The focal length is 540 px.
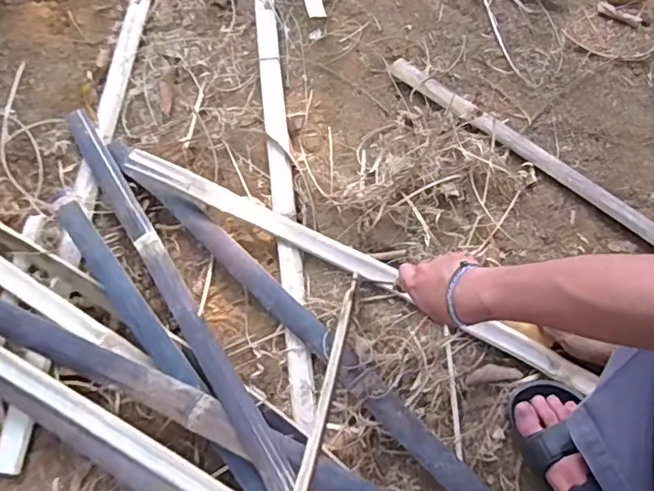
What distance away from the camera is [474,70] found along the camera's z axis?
857mm

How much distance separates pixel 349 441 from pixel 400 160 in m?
0.38

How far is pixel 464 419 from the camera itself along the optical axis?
720 mm

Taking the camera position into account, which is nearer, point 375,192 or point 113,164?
point 375,192

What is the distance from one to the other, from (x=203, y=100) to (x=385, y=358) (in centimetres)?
52.7

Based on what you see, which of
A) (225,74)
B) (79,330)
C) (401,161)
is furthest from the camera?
(225,74)

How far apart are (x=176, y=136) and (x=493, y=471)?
691mm

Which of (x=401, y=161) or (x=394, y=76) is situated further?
(x=394, y=76)

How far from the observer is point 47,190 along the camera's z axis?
0.94 meters

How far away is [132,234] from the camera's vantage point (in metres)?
0.86

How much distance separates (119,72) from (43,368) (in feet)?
1.57

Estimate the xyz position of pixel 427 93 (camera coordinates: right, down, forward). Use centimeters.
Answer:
(16.3, -24.6, 83.0)

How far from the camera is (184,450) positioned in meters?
0.78

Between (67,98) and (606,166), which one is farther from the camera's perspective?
(67,98)

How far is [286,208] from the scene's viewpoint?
83.5cm

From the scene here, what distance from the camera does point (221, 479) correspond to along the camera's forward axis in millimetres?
747

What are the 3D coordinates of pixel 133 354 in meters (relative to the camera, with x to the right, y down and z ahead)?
(-0.245, 0.134, 0.812)

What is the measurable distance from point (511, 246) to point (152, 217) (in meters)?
0.55

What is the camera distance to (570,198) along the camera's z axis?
75.9 centimetres

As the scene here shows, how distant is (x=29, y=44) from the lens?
40.83 inches

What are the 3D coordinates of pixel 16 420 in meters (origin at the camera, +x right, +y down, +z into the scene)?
(-0.403, 0.222, 0.875)

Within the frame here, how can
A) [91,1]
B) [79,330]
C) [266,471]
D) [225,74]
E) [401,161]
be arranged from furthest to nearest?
[91,1], [225,74], [79,330], [401,161], [266,471]

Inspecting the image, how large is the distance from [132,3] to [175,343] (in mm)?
634
